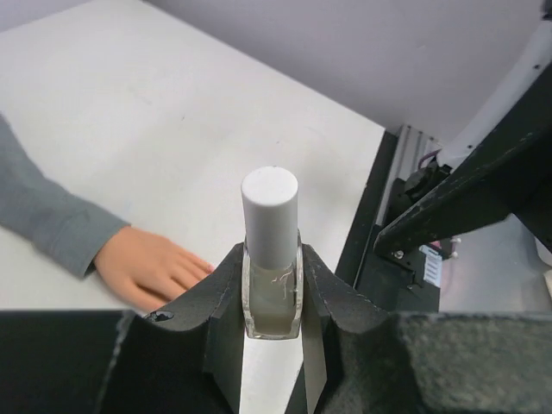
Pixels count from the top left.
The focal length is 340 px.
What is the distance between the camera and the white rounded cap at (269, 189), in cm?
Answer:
Roughly 8.6 cm.
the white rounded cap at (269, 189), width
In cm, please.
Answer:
Roughly 1.4 cm.
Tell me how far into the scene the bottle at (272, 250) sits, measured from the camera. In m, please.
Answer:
Roughly 0.096 m.
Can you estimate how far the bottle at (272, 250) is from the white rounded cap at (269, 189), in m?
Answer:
Roughly 0.019 m.
